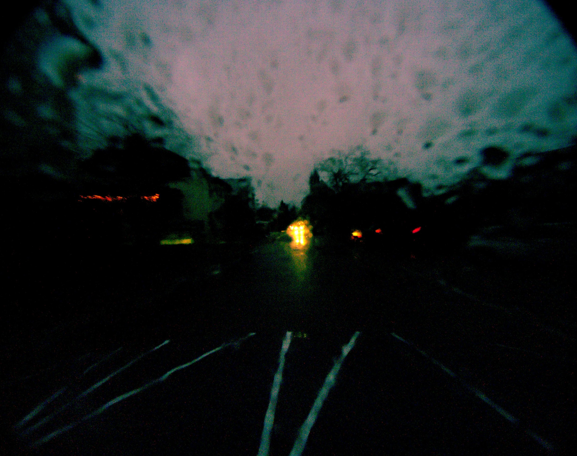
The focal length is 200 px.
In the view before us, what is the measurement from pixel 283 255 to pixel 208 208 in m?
11.7

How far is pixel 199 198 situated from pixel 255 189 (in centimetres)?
926

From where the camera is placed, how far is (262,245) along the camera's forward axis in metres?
17.4

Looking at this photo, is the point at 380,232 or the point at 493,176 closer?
the point at 380,232

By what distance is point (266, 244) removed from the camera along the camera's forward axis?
19060 mm

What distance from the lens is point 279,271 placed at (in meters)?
7.61

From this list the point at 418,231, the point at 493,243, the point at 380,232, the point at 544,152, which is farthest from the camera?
the point at 544,152

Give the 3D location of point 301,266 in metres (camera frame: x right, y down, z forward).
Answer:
(0.47, 1.48, 8.39)

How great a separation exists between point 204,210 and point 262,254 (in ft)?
31.7

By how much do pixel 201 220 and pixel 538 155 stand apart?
126 feet

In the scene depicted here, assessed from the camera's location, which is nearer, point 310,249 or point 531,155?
point 310,249

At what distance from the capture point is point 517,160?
83.8ft

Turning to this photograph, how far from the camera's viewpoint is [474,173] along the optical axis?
3000cm

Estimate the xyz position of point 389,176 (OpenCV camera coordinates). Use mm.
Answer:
(8709, -4644, 17615)

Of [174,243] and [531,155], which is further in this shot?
[531,155]

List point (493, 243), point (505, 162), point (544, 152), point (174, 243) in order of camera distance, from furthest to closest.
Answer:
point (505, 162) > point (544, 152) > point (174, 243) > point (493, 243)

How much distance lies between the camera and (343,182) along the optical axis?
94.3 feet

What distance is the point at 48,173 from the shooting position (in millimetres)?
5225

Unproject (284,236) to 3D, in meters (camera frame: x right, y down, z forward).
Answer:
(-0.82, 0.97, 30.56)

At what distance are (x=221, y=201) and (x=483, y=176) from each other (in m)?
35.8

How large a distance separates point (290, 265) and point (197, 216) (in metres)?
13.5

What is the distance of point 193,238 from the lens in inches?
623

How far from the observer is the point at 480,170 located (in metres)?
29.3
